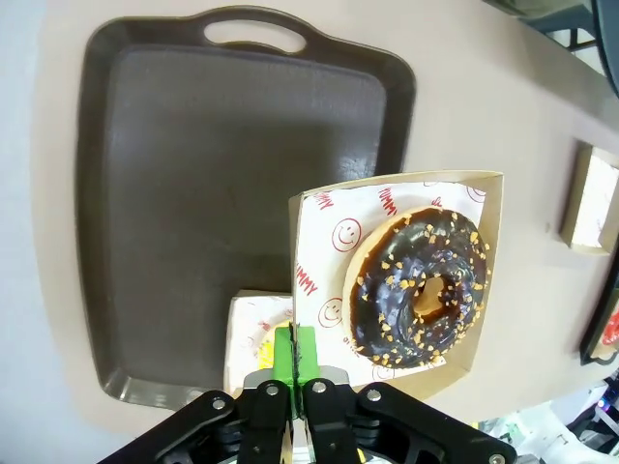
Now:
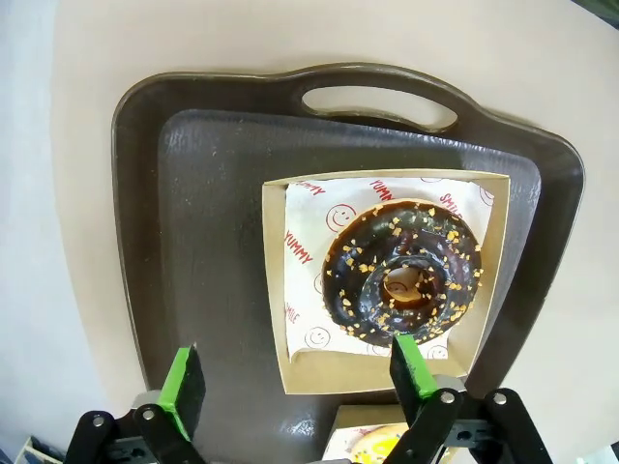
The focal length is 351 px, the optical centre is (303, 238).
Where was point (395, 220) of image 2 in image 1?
moved
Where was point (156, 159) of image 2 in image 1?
[106, 76]
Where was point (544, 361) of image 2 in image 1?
hidden
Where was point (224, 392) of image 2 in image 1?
[141, 284]
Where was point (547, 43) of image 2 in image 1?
out of view
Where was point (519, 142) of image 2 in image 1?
[360, 59]
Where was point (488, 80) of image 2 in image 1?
[338, 23]
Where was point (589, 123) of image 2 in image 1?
[430, 53]
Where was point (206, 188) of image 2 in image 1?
[138, 96]
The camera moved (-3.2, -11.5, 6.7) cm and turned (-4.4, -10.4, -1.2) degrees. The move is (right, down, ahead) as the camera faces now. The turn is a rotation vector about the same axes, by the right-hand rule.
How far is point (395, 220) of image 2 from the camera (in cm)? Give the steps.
Same point in image 1: it moved, so can't triangulate
Depth ≈ 17.8 cm
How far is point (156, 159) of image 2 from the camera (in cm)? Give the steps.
Same point in image 1: (106, 76)
Lens distortion: too large to triangulate
Depth ≈ 19.8 cm
